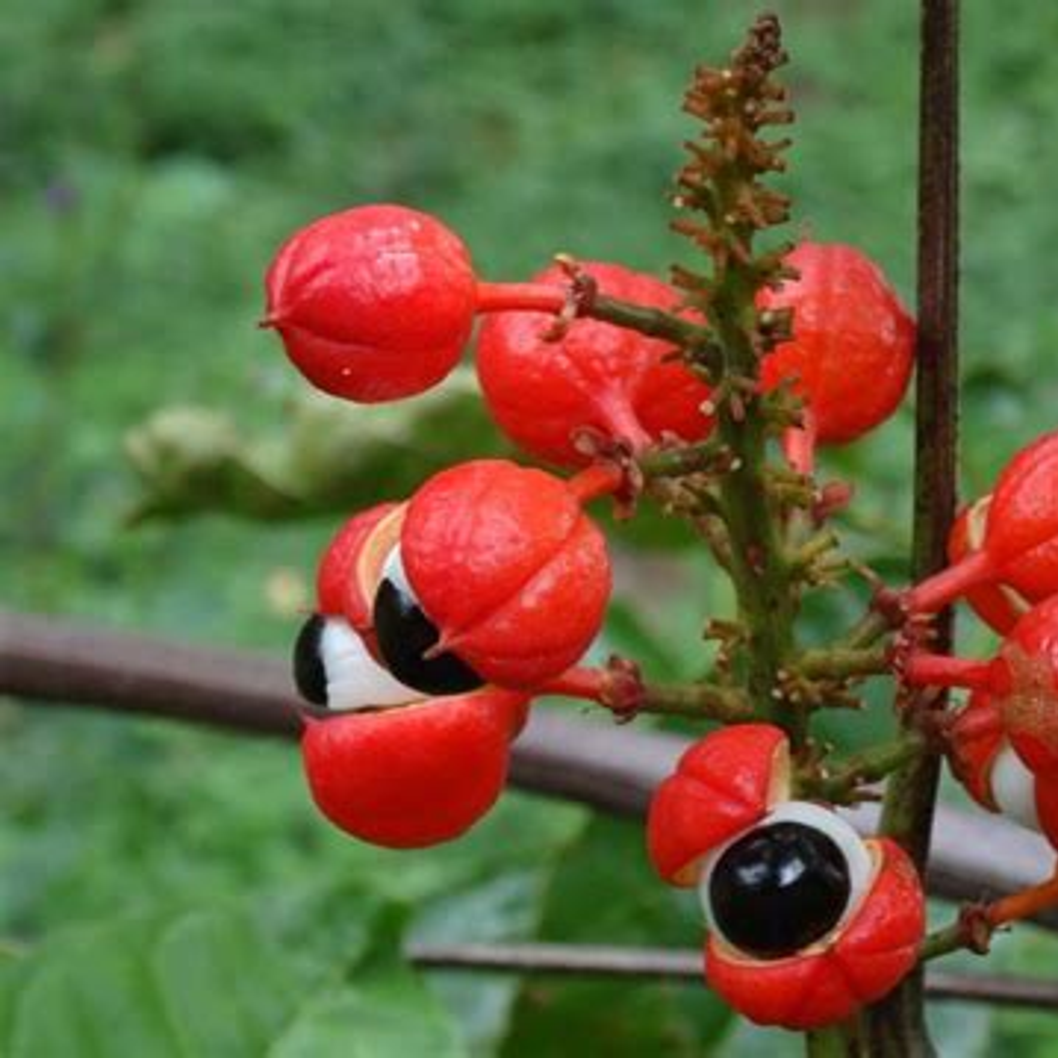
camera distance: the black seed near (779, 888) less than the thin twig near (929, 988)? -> Yes.
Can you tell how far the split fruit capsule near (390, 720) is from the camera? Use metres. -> 0.311 metres.
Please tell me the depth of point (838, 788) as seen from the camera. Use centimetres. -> 31.2 centimetres.
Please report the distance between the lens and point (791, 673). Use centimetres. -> 30.8 centimetres.
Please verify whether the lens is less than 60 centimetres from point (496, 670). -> Yes.
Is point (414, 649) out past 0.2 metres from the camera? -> Yes.
